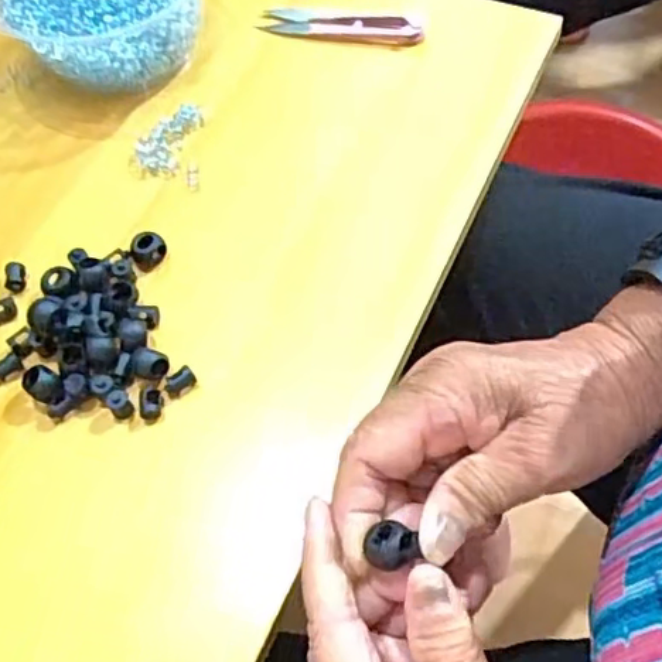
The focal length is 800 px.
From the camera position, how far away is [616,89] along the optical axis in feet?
3.757

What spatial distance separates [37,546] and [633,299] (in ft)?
0.884

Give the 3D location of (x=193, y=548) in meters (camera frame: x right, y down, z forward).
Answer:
(-0.060, 0.095, 0.353)

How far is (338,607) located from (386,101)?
306 millimetres

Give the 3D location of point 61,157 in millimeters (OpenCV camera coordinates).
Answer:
(-150, -97, 452)

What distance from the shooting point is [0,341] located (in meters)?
0.393

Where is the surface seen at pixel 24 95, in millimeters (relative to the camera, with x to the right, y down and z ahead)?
(-180, -139, 478)

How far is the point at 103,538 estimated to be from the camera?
352mm

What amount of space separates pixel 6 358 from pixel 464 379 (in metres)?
0.225

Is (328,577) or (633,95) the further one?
(633,95)

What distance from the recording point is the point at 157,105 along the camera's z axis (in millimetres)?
459

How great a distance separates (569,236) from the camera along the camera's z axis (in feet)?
1.476

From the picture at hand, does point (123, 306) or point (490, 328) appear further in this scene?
point (490, 328)

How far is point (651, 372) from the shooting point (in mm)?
287

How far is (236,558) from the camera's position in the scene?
35.3 centimetres

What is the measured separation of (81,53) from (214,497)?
26.0cm

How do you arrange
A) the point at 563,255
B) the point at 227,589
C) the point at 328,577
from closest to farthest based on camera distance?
the point at 328,577 < the point at 227,589 < the point at 563,255

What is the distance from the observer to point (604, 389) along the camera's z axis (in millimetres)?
284

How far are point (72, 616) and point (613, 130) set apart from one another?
34.00 inches

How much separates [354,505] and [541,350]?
0.091m

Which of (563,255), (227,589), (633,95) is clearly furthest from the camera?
(633,95)

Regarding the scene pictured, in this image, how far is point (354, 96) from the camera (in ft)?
1.576

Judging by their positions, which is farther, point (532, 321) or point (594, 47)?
point (594, 47)
